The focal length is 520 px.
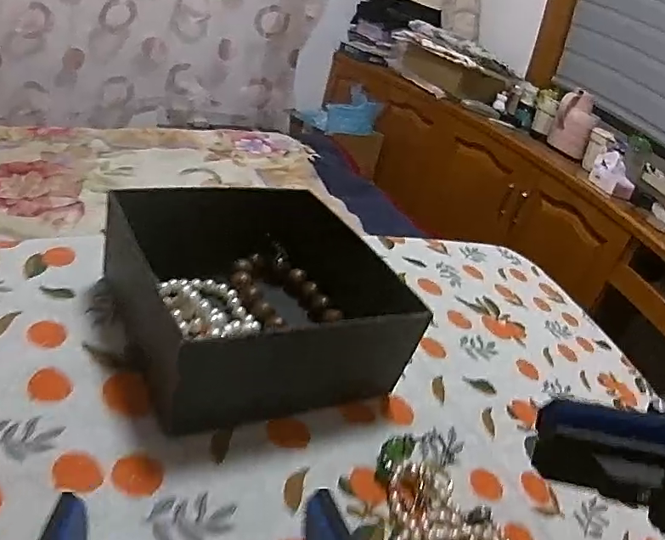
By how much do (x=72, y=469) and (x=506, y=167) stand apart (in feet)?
5.368

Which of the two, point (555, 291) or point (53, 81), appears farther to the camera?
point (53, 81)

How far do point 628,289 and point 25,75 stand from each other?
210.0 centimetres

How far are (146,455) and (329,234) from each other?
172mm

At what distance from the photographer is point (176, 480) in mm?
189

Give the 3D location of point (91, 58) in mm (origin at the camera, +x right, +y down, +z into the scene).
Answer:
(-856, -859, 1750)

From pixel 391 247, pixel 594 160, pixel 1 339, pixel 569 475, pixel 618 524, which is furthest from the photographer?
pixel 594 160

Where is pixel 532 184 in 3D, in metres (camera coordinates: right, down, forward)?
(0.627, -0.281, 1.535)

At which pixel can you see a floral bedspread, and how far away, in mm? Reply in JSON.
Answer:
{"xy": [29, 177], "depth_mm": 968}

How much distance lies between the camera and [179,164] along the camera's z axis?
1211 millimetres

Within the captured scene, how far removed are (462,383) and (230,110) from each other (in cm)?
205.3

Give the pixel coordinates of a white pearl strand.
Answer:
[211, 309]

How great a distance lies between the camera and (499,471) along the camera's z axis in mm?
260

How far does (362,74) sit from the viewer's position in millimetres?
2160

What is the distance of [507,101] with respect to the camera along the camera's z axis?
6.156 ft

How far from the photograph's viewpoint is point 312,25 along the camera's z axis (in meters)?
2.131

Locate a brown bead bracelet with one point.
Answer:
[296, 288]

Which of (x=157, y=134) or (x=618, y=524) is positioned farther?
(x=157, y=134)

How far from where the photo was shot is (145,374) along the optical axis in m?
0.224

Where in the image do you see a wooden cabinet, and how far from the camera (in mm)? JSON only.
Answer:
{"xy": [538, 203], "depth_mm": 1513}

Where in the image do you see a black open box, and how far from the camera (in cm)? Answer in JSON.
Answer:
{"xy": [288, 364], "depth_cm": 21.6}

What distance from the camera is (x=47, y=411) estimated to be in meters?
0.195
